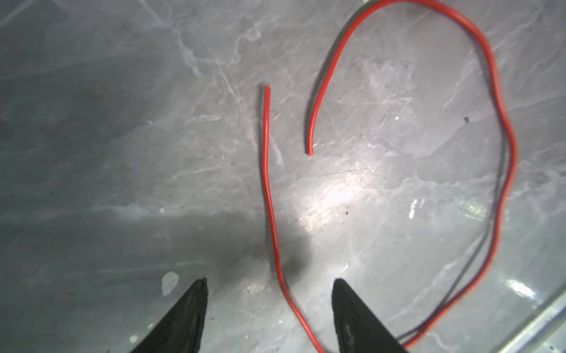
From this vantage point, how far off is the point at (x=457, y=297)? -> Roughly 13.0 centimetres.
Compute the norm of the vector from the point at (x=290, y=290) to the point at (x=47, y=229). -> Roughly 12.8 centimetres.
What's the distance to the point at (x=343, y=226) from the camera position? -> Roughly 11.5 centimetres.
